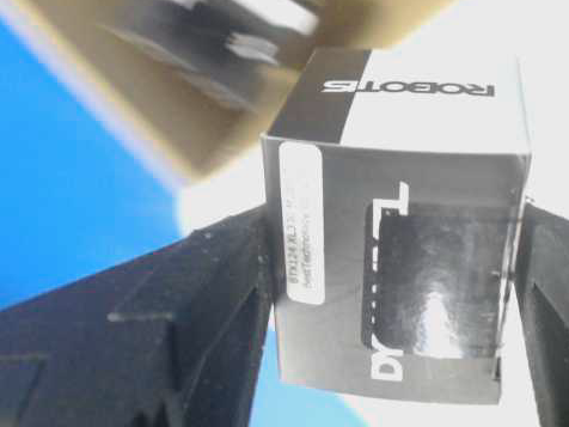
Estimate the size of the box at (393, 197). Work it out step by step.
Physical size ≈ 6.8 cm
Edge pixels: (383, 396), (401, 53)
Apparent size = √((401 - 383)² + (396 - 53)²) = 343 px
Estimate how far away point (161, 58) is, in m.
0.284
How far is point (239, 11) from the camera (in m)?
0.273
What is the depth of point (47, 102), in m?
0.359
